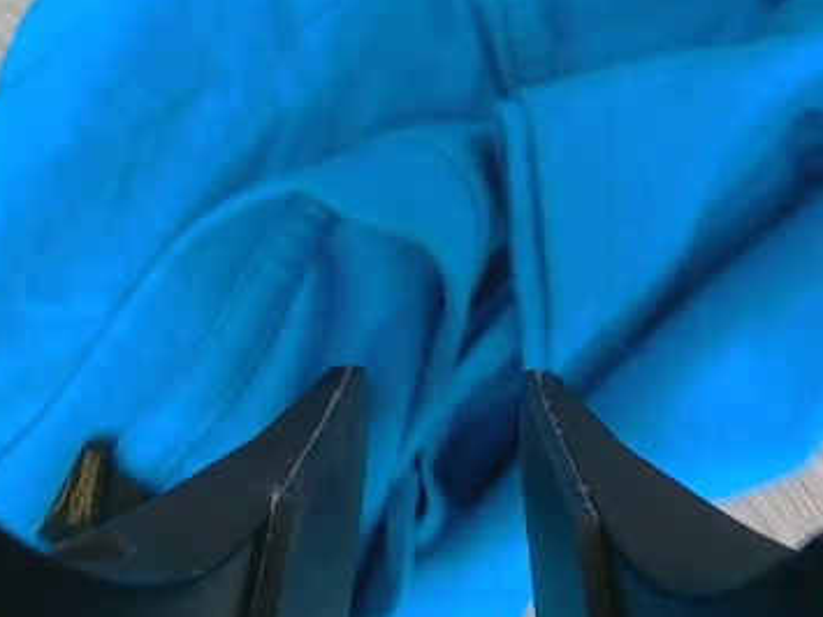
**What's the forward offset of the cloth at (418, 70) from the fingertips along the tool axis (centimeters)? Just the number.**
4.3

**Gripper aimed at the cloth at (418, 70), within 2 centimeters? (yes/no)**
No.

